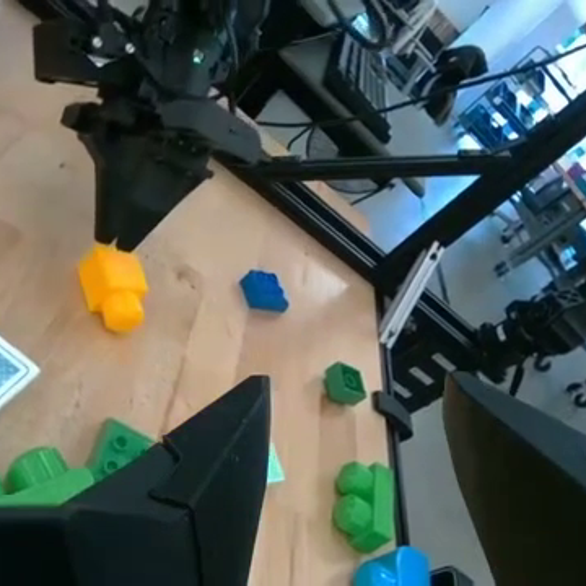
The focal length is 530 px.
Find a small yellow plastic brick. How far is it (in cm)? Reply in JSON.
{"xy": [111, 271], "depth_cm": 35.6}
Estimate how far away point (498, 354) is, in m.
0.812
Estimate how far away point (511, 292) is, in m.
4.923
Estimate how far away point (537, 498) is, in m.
0.070
